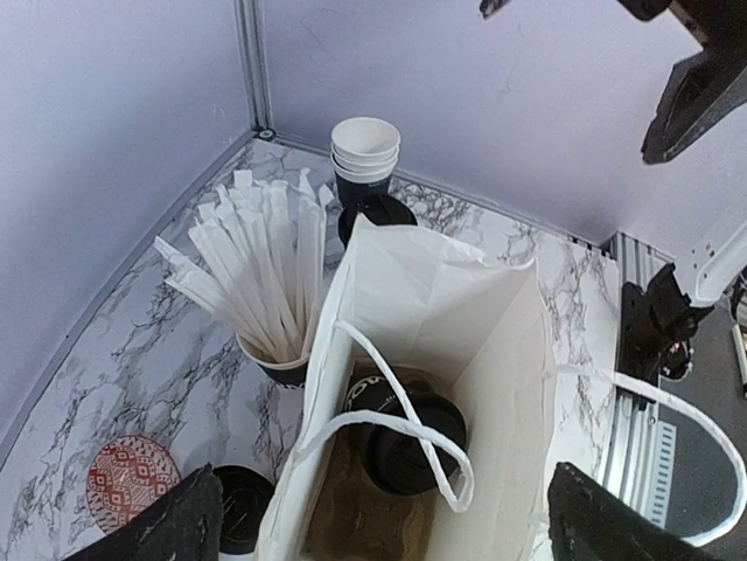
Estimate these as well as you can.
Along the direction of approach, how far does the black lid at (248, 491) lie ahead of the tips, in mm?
161 millimeters
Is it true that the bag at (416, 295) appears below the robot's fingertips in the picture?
no
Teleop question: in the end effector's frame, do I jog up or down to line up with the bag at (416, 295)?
down
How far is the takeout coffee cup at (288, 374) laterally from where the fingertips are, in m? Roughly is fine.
left 0.09 meters
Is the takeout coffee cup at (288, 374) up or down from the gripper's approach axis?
down
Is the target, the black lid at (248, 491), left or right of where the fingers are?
left
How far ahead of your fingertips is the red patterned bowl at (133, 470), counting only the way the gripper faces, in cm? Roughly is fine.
17 centimeters
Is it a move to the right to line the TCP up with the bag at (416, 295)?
yes
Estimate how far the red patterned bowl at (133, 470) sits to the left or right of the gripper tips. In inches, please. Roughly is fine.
left 11 inches
